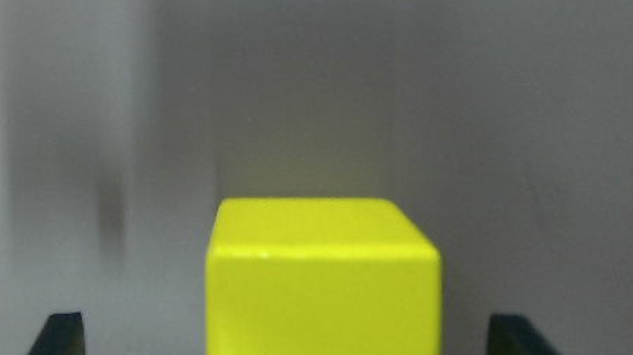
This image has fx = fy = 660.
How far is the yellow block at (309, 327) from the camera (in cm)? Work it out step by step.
True size ≈ 4.8 cm
Edge pixels: (207, 327), (439, 327)
Apparent size = 439 - 207 = 232 px
Depth = focal length * true size / apparent size = 660 * 4.8 / 232 = 13.7 cm
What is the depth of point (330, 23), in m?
0.180
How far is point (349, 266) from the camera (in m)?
0.136
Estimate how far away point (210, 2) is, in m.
0.181
